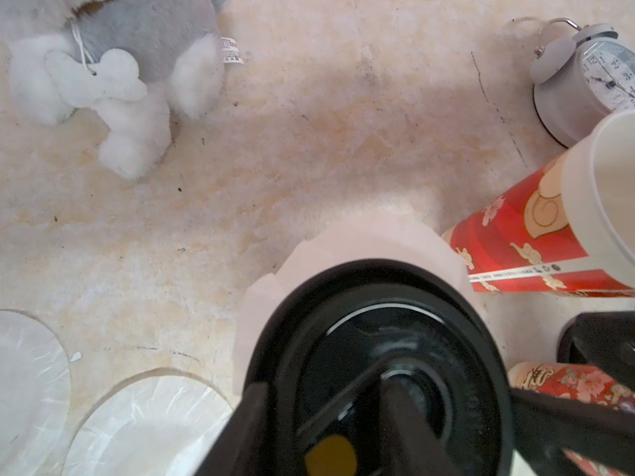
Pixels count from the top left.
From the hand camera's perspective, the grey clock located at (598, 73) is offset from the gripper centerline by 5.7 centimeters up.
The lateral correction needed for the black lid located at (447, 331) is to the right.
The remaining forward travel before the fingers are even with the grey clock located at (598, 73) is 31.2 centimeters.
In the gripper's forward direction, the gap from the tips to the red cup located at (532, 239) measures 10.2 centimeters.
With respect to the fingers, the red cup located at (532, 239) is located on the right.
The forward offset of the black lid located at (447, 331) from the gripper's fingertips along the tool axis is 1.3 centimeters.
